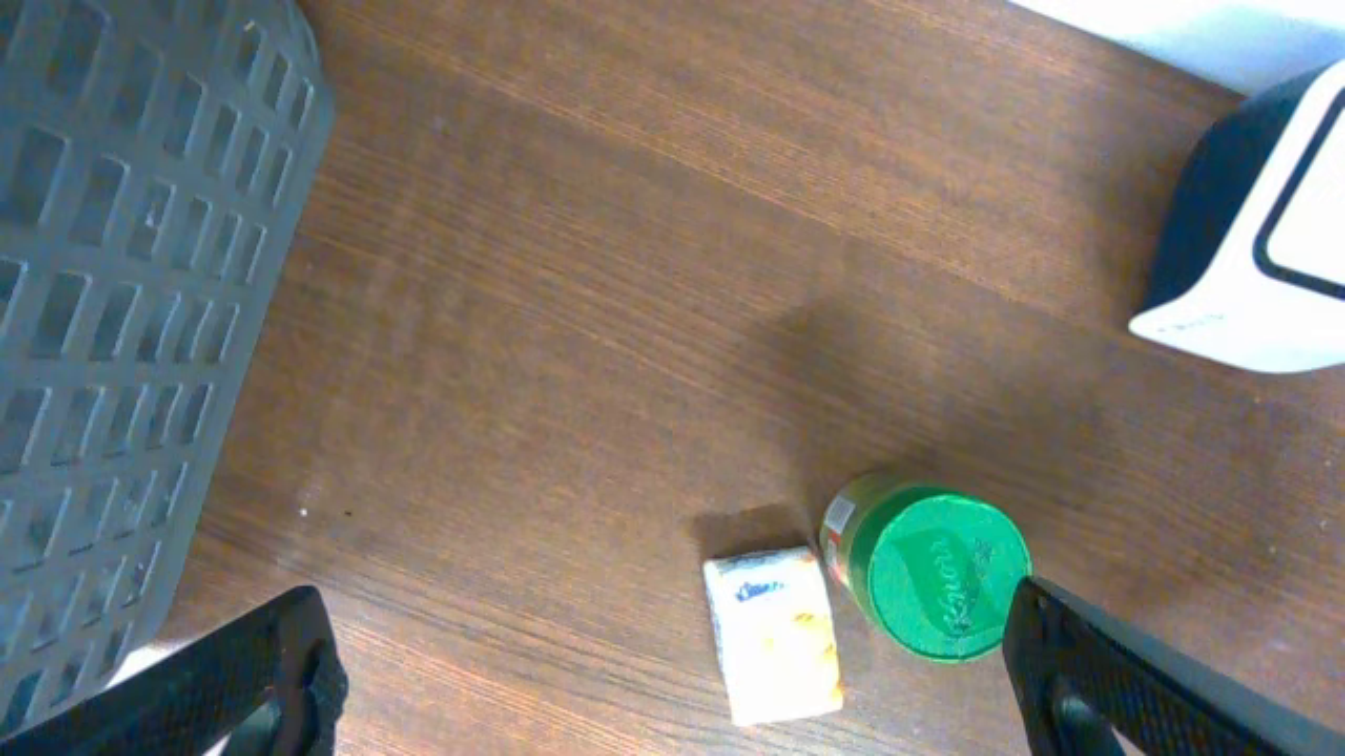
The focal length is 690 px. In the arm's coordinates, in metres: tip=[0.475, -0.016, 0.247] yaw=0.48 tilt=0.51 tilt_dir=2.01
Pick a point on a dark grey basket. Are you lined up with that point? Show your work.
Dark grey basket: at (164, 97)
Where the gripper would land: (657, 473)
Offset right in the picture: about -0.162 m
Offset up in the picture: about 0.129 m
Picture right, in the arm's axes = (cos(yaw), sin(yaw)) = (cos(0.48), sin(0.48)) = (0.887, 0.462)
Picture up, in the arm's axes = (-sin(yaw), cos(yaw)) = (-0.462, 0.887)
Move = offset right * picture right + offset up * picture up = -0.162 * (0.887, 0.462) + 0.129 * (-0.462, 0.887) = (-0.203, 0.040) m
Goal = tip + move = (0.475, -0.016) + (-0.203, 0.040) = (0.272, 0.024) m
Length of the move = sqrt((-0.203)^2 + 0.040^2) = 0.207 m
Lined up (within 0.02 m)? 0.207 >= 0.02, so no
